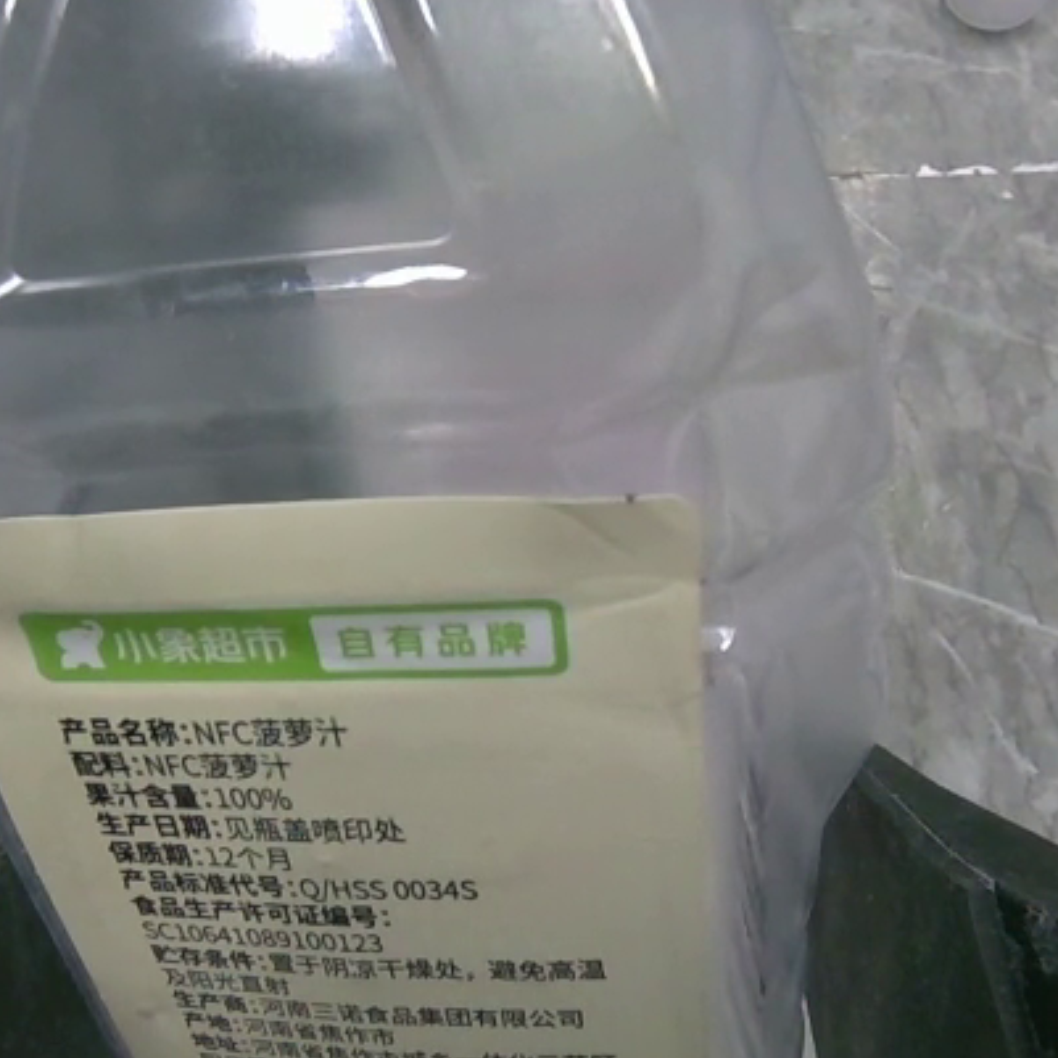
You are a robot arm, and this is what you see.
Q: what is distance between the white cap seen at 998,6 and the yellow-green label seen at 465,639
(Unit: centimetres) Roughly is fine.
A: 33 cm
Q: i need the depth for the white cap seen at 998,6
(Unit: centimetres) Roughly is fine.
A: 30 cm
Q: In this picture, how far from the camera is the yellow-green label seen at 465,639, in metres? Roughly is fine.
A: 0.06 m
